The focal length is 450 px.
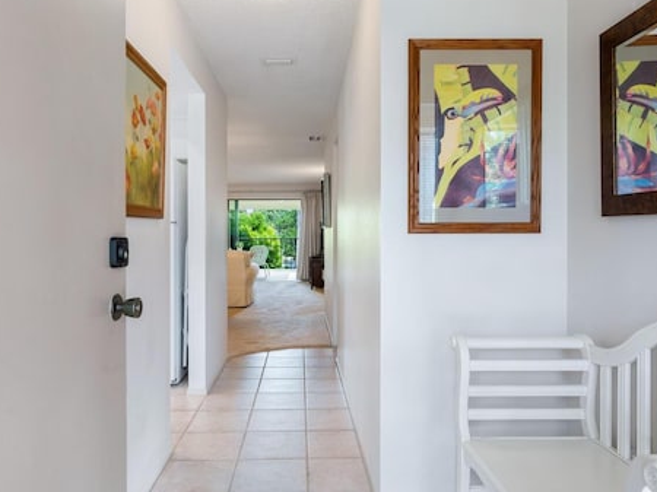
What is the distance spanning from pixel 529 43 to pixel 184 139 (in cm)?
284

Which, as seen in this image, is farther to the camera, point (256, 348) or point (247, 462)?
point (256, 348)

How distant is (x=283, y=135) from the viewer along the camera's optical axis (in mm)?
5383

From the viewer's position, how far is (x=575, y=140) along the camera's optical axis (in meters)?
1.78

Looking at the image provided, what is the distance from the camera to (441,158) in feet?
5.85

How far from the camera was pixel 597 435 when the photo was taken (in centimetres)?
160

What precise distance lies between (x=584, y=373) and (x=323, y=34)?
2286mm

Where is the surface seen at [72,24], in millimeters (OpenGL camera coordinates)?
(-525, 455, -880)

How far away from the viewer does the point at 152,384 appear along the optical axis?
6.69 ft

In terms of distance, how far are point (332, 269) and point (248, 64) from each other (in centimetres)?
247

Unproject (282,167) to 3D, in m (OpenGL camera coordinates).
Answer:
(-0.82, 1.38, -7.77)

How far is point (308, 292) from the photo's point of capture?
9072 millimetres

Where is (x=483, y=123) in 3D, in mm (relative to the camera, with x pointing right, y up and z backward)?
(610, 486, -1794)

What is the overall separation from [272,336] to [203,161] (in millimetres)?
2513

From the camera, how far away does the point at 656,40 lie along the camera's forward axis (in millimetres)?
1346

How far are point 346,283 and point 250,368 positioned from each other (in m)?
1.28

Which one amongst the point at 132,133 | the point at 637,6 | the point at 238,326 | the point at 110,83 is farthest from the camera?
the point at 238,326

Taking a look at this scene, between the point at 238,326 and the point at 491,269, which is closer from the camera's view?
the point at 491,269

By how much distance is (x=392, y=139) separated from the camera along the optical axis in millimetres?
1792

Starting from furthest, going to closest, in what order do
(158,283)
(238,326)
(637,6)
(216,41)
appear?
(238,326) → (216,41) → (158,283) → (637,6)

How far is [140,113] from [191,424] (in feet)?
6.04

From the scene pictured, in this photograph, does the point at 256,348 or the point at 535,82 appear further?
the point at 256,348

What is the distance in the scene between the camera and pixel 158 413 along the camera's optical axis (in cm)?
212
